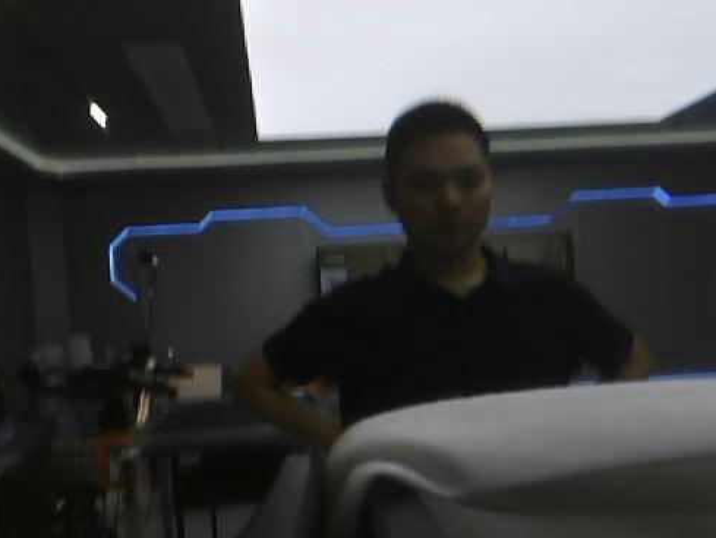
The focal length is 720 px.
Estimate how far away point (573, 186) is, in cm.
511.3
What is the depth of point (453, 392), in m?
0.894
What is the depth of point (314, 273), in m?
5.051
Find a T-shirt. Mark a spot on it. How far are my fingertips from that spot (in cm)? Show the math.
Where the fingertips would meet: pixel (347, 506), depth: about 12.0 cm
T-shirt: pixel (394, 337), depth: about 91.6 cm
Ahead = object depth - fingertip depth = 91.6 - 12.0 = 79.6 cm
Right of the fingertips: about 7.0 cm
Down from the fingertips: about -0.3 cm
Total distance = sqrt(ahead^2 + right^2 + down^2) = sqrt(79.6^2 + 7.0^2 + (-0.3)^2) = 79.9 cm
